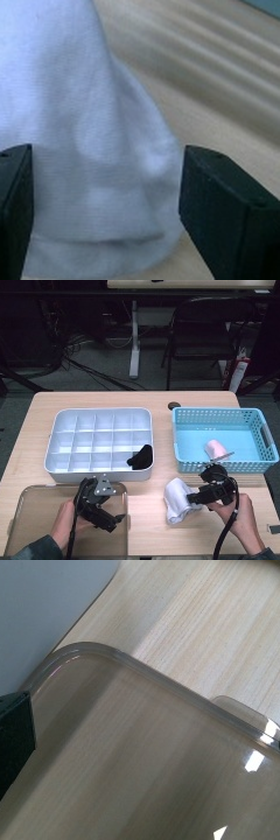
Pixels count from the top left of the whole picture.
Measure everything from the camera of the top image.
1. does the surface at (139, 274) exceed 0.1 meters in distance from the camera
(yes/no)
yes
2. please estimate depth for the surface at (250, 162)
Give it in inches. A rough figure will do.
Close to 6 inches.
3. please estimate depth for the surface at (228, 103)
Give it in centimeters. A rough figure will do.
Estimated at 16 centimeters.
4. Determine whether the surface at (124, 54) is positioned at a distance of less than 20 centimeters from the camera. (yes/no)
yes
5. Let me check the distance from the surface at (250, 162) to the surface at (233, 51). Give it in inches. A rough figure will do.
Around 2 inches, point to point.
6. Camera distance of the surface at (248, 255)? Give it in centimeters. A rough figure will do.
It's roughly 7 centimeters from the lens.
